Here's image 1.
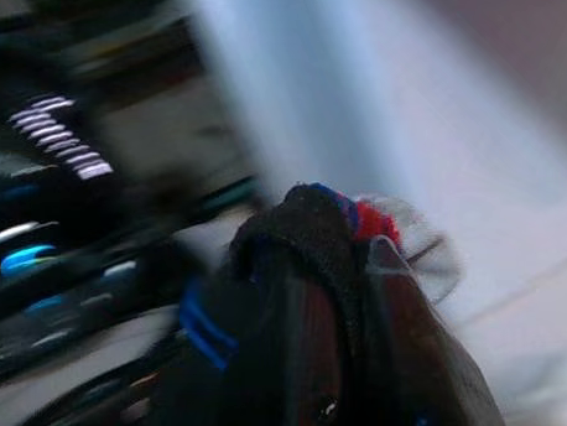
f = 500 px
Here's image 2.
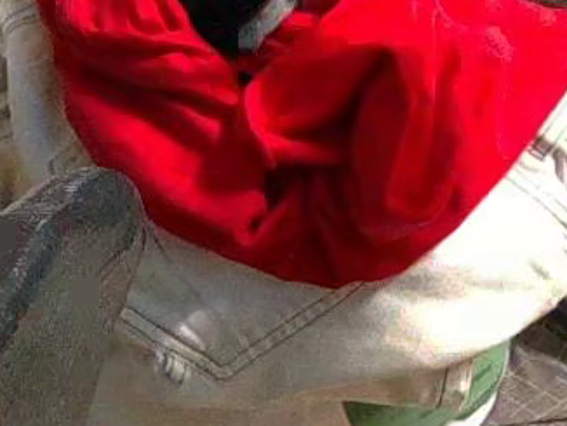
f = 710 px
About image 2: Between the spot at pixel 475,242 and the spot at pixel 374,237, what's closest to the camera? The spot at pixel 374,237 is nearer the lens.
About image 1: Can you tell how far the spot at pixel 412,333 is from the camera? Roughly 6.6 centimeters.
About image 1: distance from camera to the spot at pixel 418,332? 6.6 centimeters.
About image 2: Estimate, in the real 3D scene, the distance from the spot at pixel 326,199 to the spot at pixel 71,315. ~21.1 centimeters
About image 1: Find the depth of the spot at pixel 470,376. Close to 6.4 centimeters.
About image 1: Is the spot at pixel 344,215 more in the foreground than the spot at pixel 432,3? Yes.
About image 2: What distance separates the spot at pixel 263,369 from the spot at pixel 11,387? Estimated: 27.0 centimeters.
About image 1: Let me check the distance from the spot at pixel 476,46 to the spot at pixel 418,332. About 25.5 centimeters.
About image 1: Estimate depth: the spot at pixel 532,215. Depth: 29.8 centimeters.
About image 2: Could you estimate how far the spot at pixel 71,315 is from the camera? That's 7.8 centimeters.
